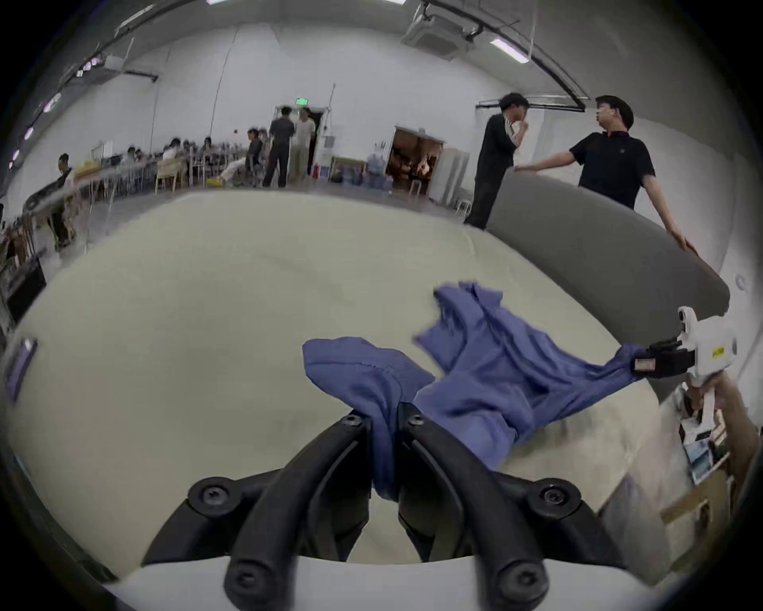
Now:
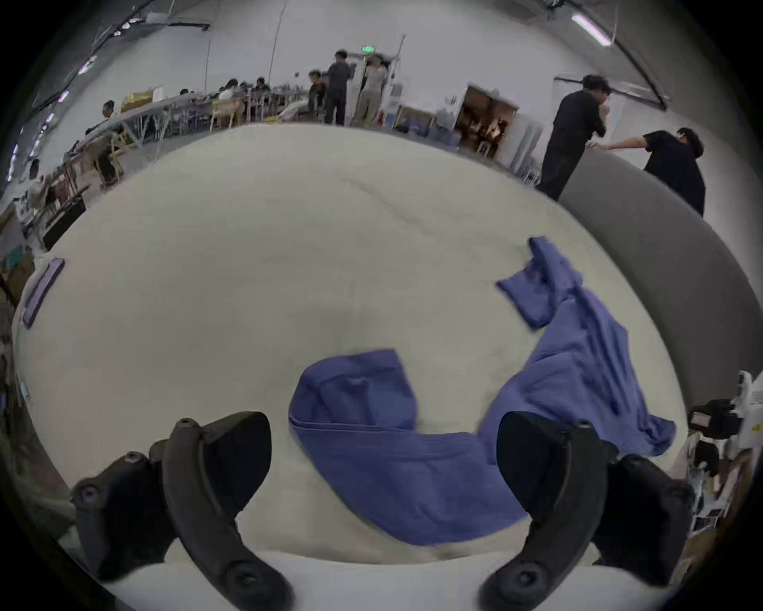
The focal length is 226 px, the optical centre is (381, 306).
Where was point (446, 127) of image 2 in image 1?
[377, 173]
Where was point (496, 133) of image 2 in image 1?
[426, 169]
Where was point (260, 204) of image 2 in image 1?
[205, 293]
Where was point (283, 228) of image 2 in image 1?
[226, 317]
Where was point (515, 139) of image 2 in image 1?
[444, 172]
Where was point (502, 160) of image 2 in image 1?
[433, 195]
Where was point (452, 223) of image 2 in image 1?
[373, 285]
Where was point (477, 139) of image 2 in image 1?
[408, 178]
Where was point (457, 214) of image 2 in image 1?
[380, 274]
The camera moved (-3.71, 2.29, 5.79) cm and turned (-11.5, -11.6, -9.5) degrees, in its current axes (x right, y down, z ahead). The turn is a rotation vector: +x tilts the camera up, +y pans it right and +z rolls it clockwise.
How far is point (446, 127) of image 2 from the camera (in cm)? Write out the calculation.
In image 1: (377, 173)
Lens distortion: too large to triangulate
Depth ≈ 445.0 cm
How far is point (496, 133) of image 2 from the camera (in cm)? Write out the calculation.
In image 1: (426, 169)
Lens distortion: too large to triangulate
Depth ≈ 508.4 cm
